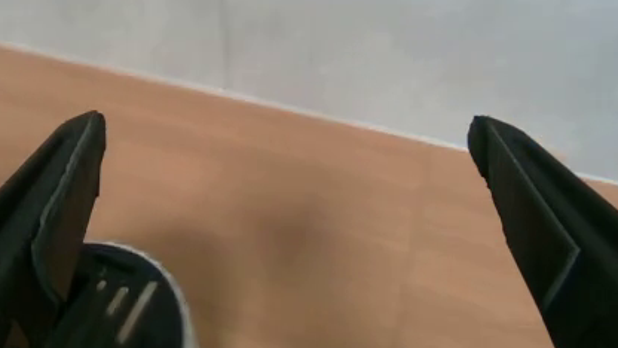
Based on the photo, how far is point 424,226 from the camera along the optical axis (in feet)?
1.934

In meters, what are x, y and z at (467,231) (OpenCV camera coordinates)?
(0.180, 0.065, 0.587)

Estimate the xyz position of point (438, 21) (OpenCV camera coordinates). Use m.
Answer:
(0.144, -0.171, 0.549)

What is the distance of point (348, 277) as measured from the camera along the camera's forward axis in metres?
0.532

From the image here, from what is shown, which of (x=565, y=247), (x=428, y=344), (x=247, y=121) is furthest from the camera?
(x=247, y=121)

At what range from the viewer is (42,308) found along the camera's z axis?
8.5cm

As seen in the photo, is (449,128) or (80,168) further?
(449,128)

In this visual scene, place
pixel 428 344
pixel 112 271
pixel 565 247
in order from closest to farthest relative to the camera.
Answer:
pixel 565 247
pixel 112 271
pixel 428 344

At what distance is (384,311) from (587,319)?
1.409 feet

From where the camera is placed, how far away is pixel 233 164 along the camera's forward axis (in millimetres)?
655

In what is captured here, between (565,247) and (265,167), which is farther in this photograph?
(265,167)

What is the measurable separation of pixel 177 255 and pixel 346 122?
29.6 cm

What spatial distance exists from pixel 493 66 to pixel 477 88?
0.034 metres

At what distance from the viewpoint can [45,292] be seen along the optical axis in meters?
0.086

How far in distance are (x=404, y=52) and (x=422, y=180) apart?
16.7 centimetres

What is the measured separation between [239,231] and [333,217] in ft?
0.370

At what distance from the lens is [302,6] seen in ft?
1.905

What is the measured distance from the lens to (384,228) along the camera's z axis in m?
0.584

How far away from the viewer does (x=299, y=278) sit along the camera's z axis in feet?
1.736

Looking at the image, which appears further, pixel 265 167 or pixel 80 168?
pixel 265 167

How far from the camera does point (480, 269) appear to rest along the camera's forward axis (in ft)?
1.797

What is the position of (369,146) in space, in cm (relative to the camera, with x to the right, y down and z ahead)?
(8.0, -3.9, 67.9)

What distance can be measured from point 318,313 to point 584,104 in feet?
1.229
